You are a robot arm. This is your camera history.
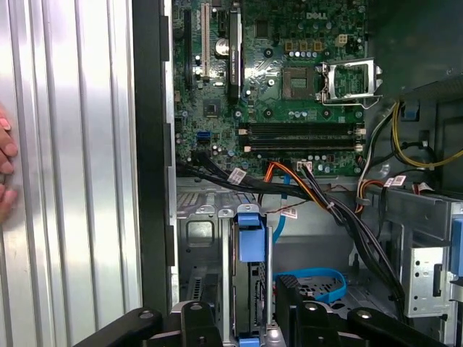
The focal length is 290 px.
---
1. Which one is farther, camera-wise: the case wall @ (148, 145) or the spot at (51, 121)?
The spot at (51, 121)
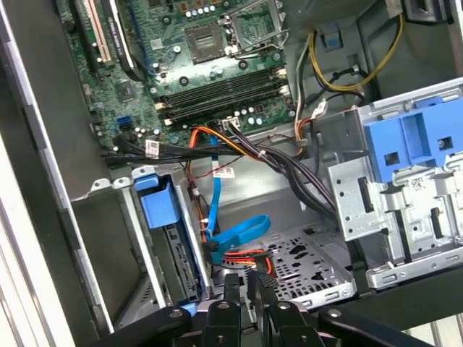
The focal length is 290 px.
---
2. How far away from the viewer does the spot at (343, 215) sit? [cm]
Around 22.3 cm
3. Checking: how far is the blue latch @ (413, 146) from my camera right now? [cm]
Around 21.6 cm
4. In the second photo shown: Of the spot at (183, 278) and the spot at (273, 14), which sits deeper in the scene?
The spot at (273, 14)
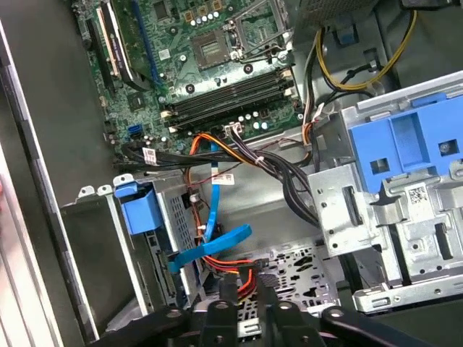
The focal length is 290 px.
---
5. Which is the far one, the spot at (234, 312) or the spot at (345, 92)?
The spot at (345, 92)
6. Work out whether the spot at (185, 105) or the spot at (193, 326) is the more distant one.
The spot at (185, 105)
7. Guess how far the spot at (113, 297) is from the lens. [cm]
Around 28.4 cm
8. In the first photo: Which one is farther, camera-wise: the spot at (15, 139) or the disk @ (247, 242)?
The spot at (15, 139)
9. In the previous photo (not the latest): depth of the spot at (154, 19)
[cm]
Around 34.5 cm
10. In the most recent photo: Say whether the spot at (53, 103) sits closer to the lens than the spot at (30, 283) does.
Yes
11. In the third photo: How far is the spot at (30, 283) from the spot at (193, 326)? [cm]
Around 44.4 cm
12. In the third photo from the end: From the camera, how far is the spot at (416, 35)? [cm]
Around 28.4 cm
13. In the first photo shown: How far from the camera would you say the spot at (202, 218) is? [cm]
Around 39.2 cm
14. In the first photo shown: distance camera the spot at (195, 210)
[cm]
Around 24.1 cm
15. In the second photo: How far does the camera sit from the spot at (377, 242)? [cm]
Around 24.2 cm
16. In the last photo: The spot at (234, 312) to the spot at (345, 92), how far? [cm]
Around 29.5 cm
